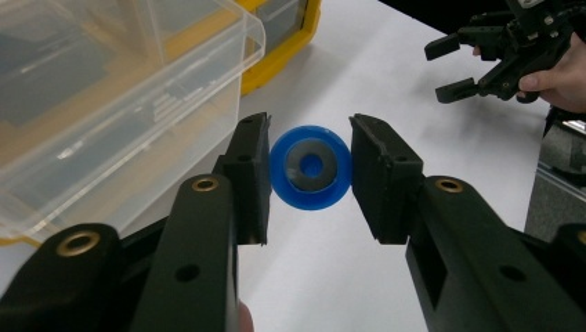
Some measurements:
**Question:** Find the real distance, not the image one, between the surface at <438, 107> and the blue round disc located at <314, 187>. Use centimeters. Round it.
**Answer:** approximately 37 centimeters

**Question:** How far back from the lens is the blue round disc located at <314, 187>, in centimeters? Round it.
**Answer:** approximately 12 centimeters

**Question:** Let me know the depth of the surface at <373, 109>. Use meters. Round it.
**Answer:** approximately 0.39 meters

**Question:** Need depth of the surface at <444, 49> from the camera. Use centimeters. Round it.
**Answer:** approximately 39 centimeters

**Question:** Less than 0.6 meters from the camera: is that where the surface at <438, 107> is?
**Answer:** yes

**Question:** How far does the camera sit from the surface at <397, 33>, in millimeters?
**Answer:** approximately 497 millimeters

